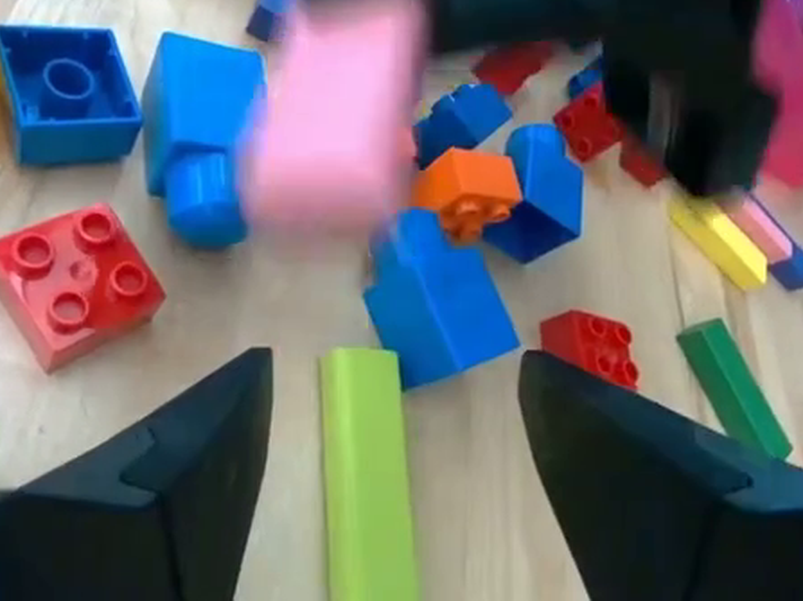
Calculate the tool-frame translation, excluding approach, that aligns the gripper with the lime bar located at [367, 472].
0.004 meters to the left; 0.054 meters down

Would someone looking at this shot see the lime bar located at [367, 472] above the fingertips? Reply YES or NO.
NO

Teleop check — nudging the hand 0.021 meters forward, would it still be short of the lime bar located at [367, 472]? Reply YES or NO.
YES

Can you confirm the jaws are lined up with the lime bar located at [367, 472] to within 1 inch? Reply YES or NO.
NO

